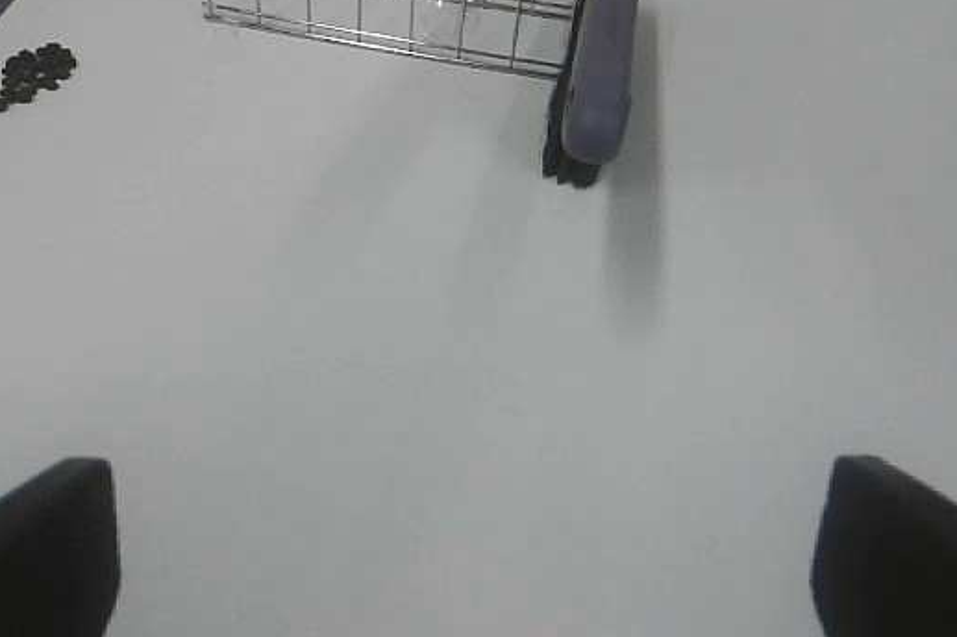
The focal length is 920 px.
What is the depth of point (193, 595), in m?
0.369
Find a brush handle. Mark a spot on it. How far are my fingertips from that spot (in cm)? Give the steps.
Where the fingertips would meet: at (470, 522), depth ~ 12.0 cm
Brush handle: at (602, 67), depth ~ 40.8 cm
Ahead = object depth - fingertip depth = 40.8 - 12.0 = 28.8 cm
Right of the fingertips ~ 5.9 cm
Down from the fingertips ~ -12.5 cm
Total distance = sqrt(ahead**2 + right**2 + down**2) = sqrt(28.8**2 + 5.9**2 + (-12.5)**2) = 31.9 cm
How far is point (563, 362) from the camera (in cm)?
46.7
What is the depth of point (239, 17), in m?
0.665
